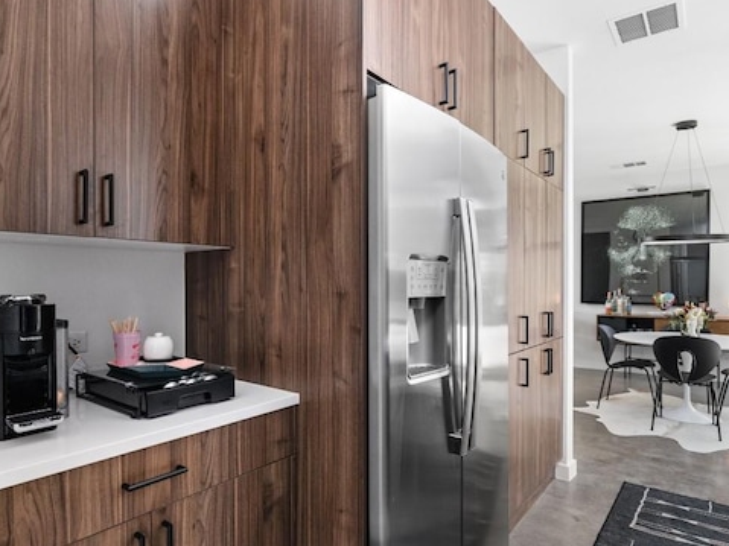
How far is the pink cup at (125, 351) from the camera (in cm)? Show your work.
Edges: (127, 332), (127, 366)
Real span ≈ 12.2 cm
Span in pixels = 366 - 332 = 34 px
Focal length ≈ 490 px
Depth = focal length * real span / span in pixels = 490 * 12.2 / 34 = 175.8 cm
